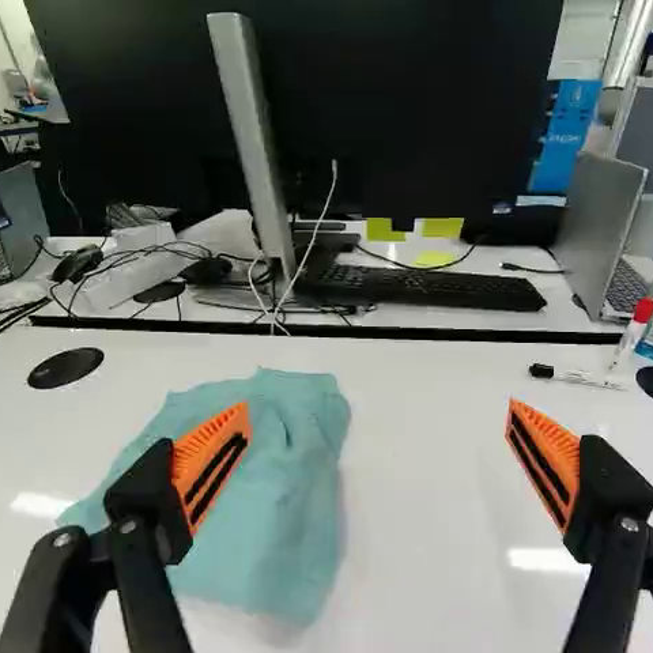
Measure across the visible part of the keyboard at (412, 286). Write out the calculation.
True size ≈ 43.3 cm
Endpoints: (297, 282), (538, 292)
Apparent size = √((538 - 297)² + (292 - 282)²) = 241 px
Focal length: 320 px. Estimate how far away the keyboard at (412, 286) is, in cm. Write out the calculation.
Depth = focal length × true size / apparent size = 320 × 43.3 / 241 = 57.5 cm
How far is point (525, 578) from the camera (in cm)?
24.6
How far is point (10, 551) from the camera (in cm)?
25.5
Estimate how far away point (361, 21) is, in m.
0.40
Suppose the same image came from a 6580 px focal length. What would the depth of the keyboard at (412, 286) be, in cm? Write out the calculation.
Depth = focal length × true size / apparent size = 6580 × 43.3 / 241 = 1182.2 cm
